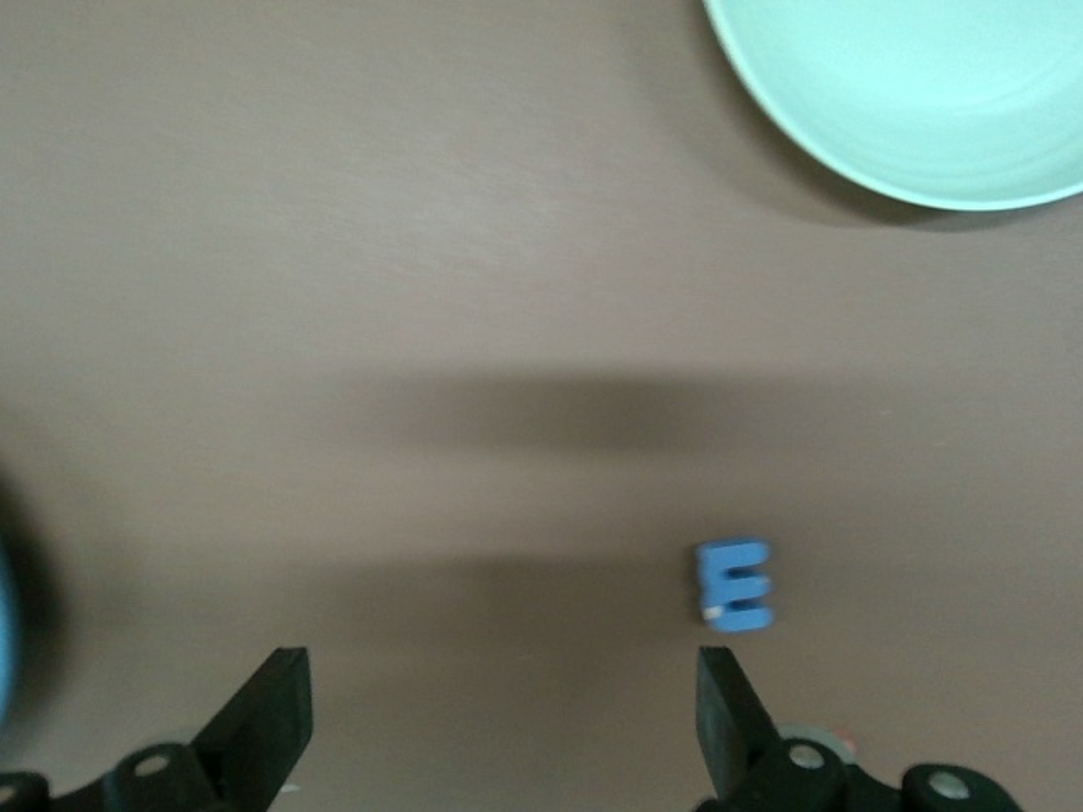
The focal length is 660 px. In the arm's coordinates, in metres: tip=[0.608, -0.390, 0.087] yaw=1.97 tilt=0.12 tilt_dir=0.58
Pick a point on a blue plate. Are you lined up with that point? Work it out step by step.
Blue plate: pixel (941, 102)
Spot straight below the gripper: (515, 523)
Error right in the image ≈ 0.155 m
Error up in the image ≈ 0.153 m
Image right, in the arm's axes = (cos(yaw), sin(yaw)) = (cos(1.97), sin(1.97)) = (-0.389, 0.921)
Image up, in the arm's axes = (-sin(yaw), cos(yaw)) = (-0.921, -0.389)
Move = error right · image right + error up · image up = 0.155 · (-0.389, 0.921) + 0.153 · (-0.921, -0.389) = (-0.201, 0.083) m
New position = tip + move = (0.608, -0.390) + (-0.201, 0.083) = (0.407, -0.307) m
Length of the move = √((-0.201)² + 0.083²) = 0.217 m
Lined up (within 0.02 m)? 0.217 ≥ 0.02, so no
